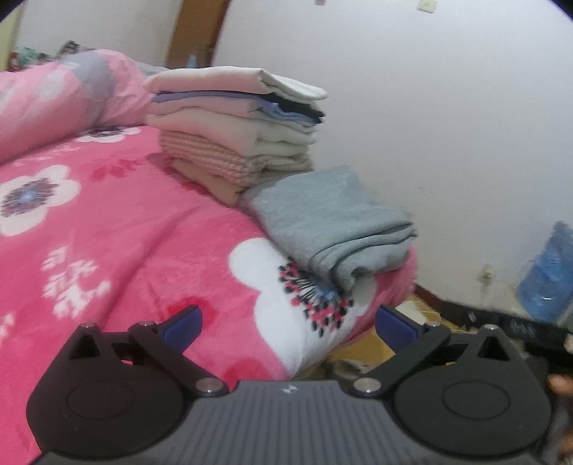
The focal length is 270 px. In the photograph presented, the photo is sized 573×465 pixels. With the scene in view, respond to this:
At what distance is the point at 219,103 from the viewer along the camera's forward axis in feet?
1.20

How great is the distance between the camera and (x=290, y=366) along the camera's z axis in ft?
0.82

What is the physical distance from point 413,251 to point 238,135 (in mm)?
405

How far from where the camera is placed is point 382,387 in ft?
0.20

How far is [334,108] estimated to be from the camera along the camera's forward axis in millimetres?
1202

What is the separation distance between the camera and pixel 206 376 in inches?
2.53

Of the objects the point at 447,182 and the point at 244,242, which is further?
the point at 447,182

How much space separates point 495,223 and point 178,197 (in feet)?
3.91

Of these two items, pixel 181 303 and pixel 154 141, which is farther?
pixel 154 141

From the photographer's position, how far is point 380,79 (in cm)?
101.8

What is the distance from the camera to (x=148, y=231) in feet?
1.04

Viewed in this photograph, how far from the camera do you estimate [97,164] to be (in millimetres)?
461

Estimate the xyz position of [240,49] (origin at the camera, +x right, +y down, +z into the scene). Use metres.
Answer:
(-0.322, -1.315, 1.405)

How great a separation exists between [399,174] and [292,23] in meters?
1.07

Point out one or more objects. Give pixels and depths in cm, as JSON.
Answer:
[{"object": "folded grey garment", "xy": [332, 218], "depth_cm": 39.5}]

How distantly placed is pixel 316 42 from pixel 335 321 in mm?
1438

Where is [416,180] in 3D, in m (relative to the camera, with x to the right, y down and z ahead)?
(0.574, -0.304, 1.088)

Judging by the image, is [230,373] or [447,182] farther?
[447,182]
